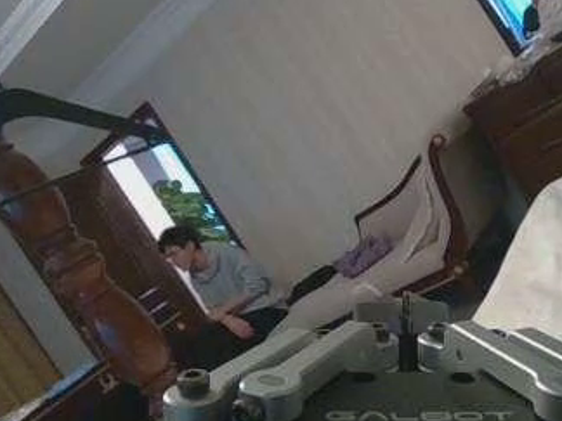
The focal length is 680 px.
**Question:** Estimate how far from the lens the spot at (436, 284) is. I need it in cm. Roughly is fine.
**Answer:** It's about 334 cm away.

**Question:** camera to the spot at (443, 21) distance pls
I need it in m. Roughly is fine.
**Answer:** Looks like 3.62 m.

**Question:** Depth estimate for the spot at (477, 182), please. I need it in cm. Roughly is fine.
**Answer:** Estimated at 338 cm.

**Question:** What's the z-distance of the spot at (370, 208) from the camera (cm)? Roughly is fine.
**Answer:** About 425 cm.

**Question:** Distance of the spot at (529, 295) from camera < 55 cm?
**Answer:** No

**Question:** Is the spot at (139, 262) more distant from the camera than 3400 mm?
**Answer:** Yes

